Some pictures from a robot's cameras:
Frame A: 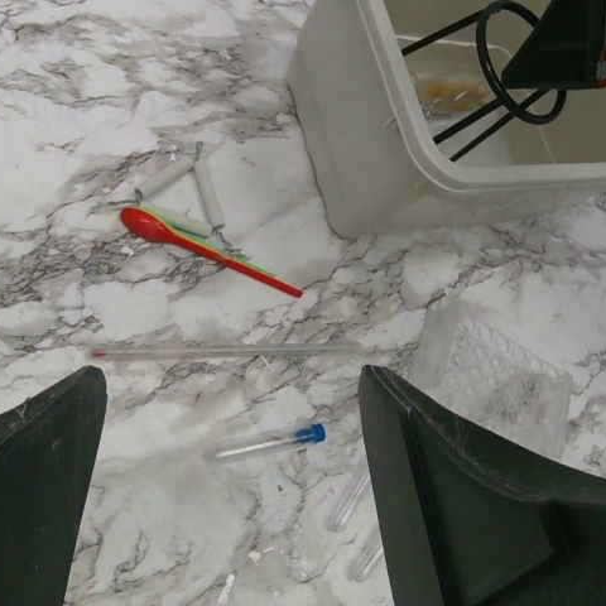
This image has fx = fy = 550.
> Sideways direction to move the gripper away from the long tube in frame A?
Right
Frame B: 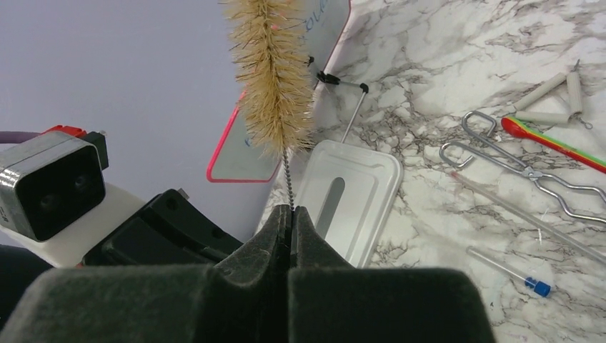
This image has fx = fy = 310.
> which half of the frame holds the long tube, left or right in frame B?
Right
